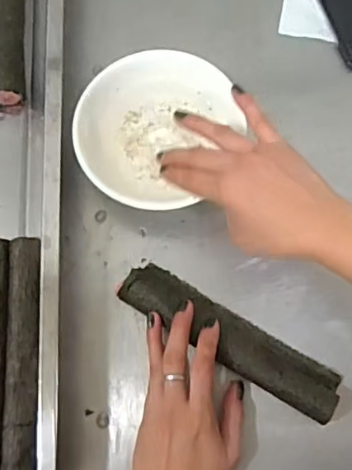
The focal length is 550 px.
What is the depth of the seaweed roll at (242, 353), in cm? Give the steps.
Opposite edges: (125, 277), (337, 404)
Real size ~ 20.6 cm
Apparent size = sqrt((337 - 125)**2 + (404 - 277)**2) = 247 px
Distance = focal length * real size / apparent size = 550 * 20.6 / 247 = 45.9 cm
